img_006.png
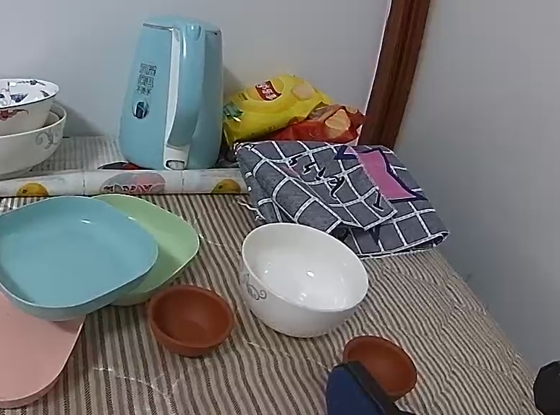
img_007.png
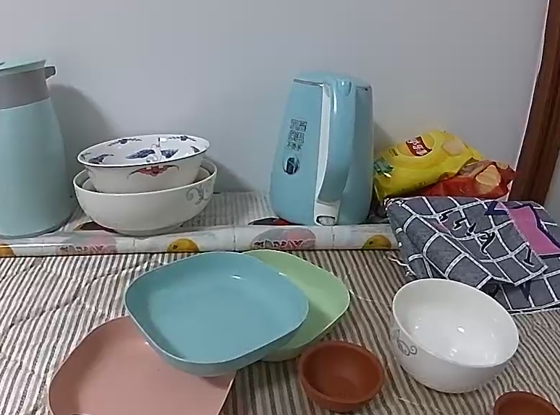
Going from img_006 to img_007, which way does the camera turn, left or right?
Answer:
Left
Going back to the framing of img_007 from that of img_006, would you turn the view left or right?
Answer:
Left
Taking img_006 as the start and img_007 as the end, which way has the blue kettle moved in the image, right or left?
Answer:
Right
